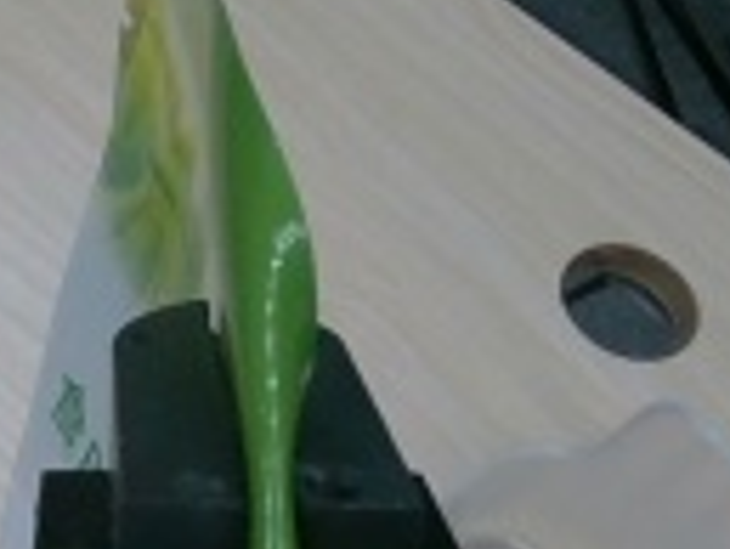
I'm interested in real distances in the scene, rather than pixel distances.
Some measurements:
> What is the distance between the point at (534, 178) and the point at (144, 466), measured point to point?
~414 mm
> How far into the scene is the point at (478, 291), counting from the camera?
~452 mm
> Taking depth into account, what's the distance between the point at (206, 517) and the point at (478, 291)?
~377 mm
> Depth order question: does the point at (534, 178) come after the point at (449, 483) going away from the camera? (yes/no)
yes
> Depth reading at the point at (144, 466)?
~82 mm
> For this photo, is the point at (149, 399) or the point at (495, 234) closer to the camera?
the point at (149, 399)
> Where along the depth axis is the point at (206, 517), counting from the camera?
~79 mm
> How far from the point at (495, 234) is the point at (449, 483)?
~103 mm
